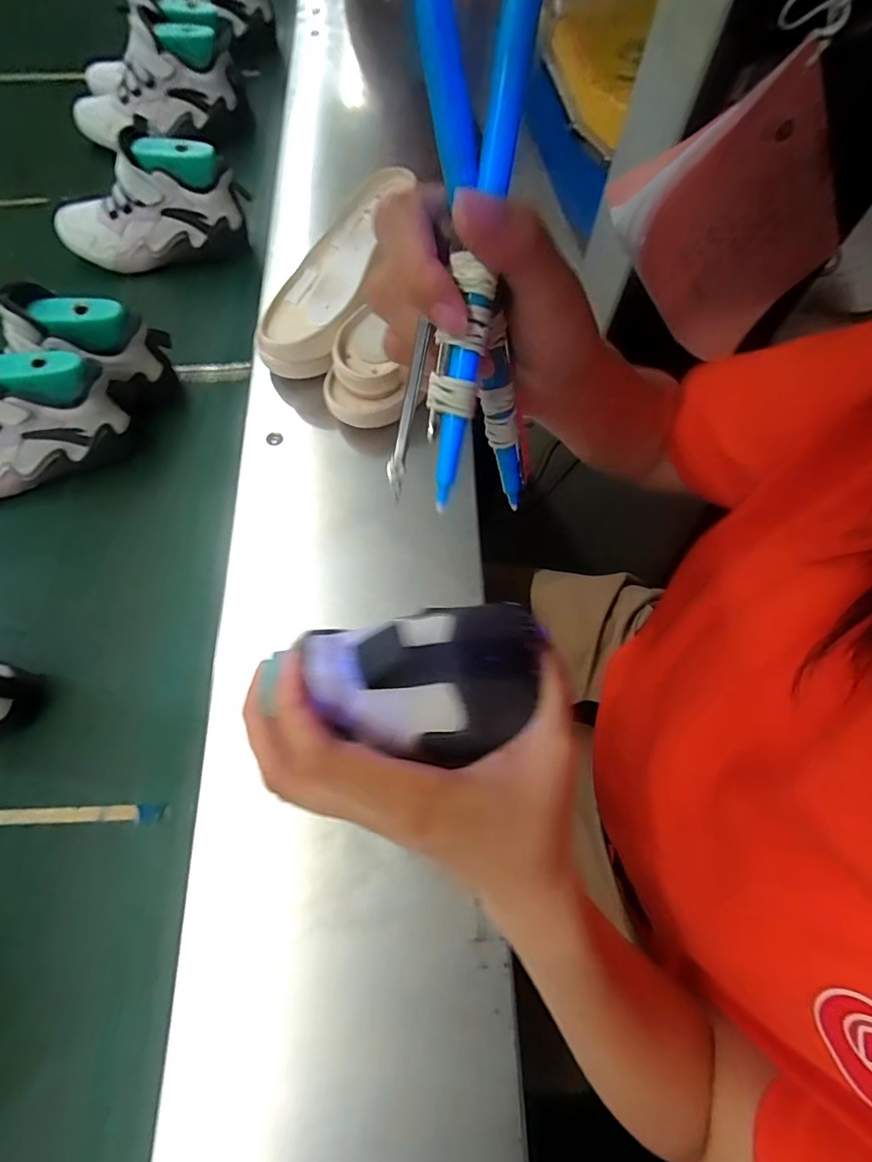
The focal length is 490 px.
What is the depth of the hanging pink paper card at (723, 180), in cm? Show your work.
Edge pixels: (613, 227), (822, 69)
Real span ≈ 19.5 cm
Span in pixels = √((822 − 613)² + (227 − 69)²) = 262 px
Distance = focal length × real span / span in pixels = 490 × 19.5 / 262 = 36.5 cm
